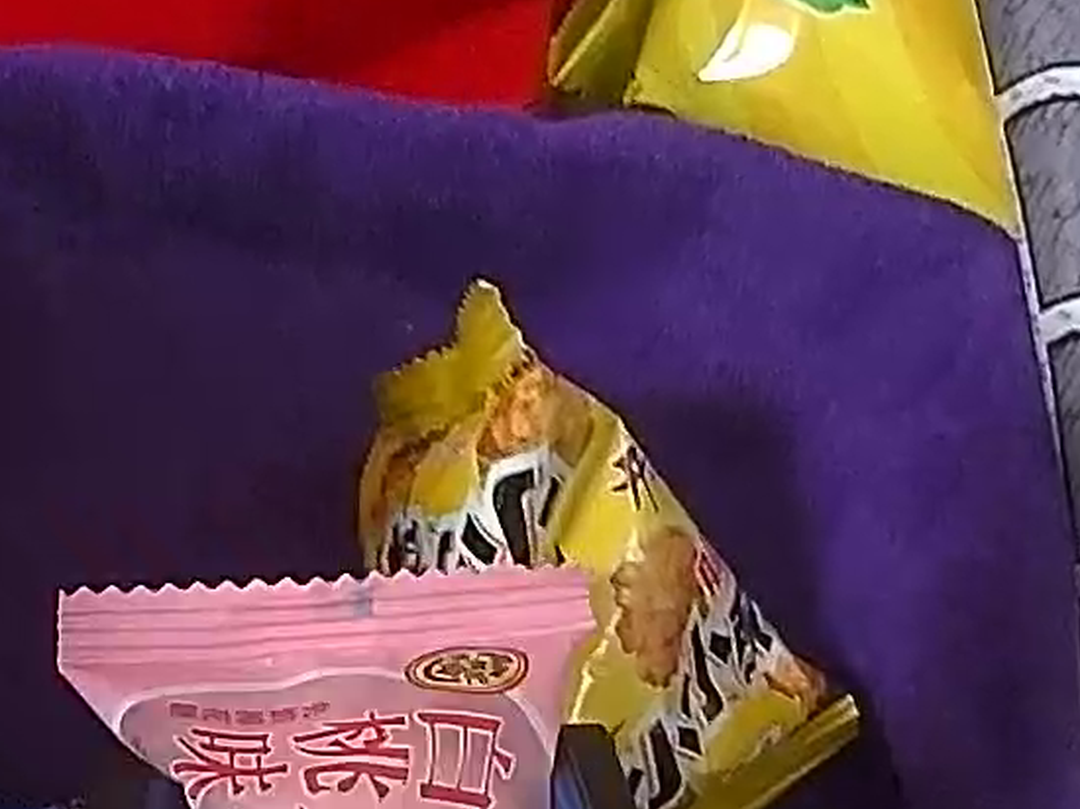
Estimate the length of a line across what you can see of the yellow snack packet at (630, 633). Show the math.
Actual size ≈ 8.1 cm
Opposite edges: (386, 377), (780, 791)
Size in the image = sqrt((780 - 386)^2 + (791 - 377)^2) = 572 px
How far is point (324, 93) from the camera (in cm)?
19.5
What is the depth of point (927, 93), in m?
0.19
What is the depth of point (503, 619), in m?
0.12
